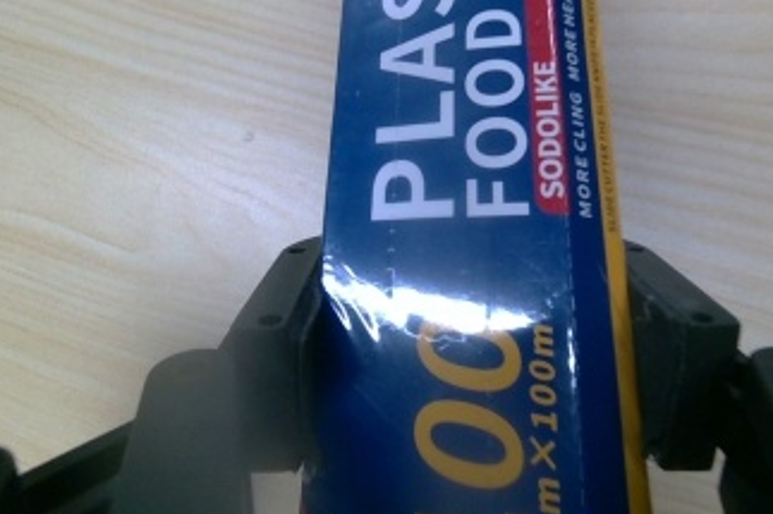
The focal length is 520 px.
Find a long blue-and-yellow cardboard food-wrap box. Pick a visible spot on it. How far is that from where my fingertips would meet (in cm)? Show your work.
Where the fingertips would meet: pixel (454, 273), depth ≈ 11.2 cm
Long blue-and-yellow cardboard food-wrap box: pixel (475, 414), depth ≈ 7.3 cm
Ahead = object depth − fingertip depth = 7.3 − 11.2 = -3.9 cm
Right of the fingertips ≈ 0.0 cm
Down from the fingertips ≈ 1.8 cm
Straight-line distance = √(ahead² + right² + down²) = √((-3.9)² + 0.0² + 1.8²) = 4.3 cm
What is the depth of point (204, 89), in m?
0.177
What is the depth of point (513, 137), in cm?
8.4
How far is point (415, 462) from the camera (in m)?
0.074
